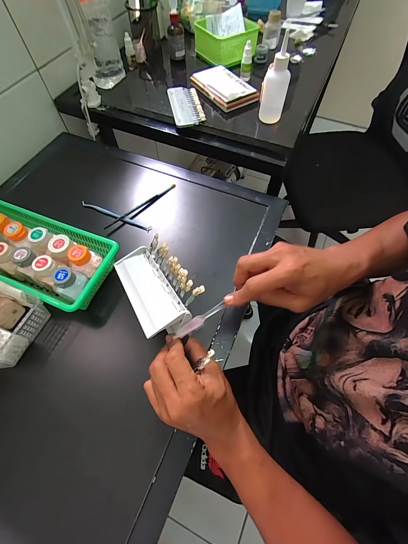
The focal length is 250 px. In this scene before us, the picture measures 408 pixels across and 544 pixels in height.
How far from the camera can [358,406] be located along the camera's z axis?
0.847 ft

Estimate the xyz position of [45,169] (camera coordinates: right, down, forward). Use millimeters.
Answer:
(-381, -247, 598)

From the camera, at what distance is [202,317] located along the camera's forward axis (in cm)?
32.2

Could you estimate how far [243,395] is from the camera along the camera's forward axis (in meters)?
0.55

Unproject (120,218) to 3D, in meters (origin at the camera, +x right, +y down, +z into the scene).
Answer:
(-0.171, -0.108, 0.508)

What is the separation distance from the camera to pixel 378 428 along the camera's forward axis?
0.763 feet

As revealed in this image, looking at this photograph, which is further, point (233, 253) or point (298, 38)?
point (298, 38)

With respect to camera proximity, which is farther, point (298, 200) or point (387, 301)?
point (298, 200)

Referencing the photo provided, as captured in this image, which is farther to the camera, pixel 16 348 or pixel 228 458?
pixel 16 348

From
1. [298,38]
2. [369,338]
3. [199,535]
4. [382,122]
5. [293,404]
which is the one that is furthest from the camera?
[382,122]

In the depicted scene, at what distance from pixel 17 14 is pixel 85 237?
1.740ft

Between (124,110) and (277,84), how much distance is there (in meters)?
0.37

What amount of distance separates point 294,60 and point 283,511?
0.98 metres

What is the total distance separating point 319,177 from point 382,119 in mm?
359

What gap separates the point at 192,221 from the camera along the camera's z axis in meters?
0.51

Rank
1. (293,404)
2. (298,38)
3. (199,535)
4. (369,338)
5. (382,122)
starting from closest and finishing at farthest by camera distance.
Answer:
1. (369,338)
2. (293,404)
3. (298,38)
4. (199,535)
5. (382,122)

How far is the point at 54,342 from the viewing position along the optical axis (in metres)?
0.42

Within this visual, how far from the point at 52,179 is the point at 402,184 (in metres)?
1.21

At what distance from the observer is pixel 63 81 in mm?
641

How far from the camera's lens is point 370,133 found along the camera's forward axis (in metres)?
1.06

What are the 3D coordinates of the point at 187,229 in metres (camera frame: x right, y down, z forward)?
(-0.033, -0.085, 0.500)

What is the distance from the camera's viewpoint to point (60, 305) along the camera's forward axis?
36.7cm

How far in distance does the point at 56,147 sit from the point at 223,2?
74.9 centimetres
